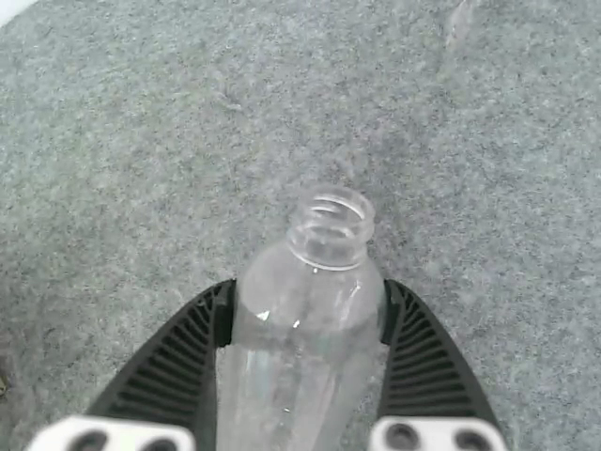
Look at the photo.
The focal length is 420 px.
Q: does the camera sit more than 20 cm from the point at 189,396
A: No
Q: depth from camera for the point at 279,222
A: 27.5 cm
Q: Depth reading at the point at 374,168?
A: 27.9 cm
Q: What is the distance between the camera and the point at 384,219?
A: 26.5 cm
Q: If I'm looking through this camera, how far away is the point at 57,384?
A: 25.6 cm
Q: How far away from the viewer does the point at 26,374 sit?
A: 26.1 cm
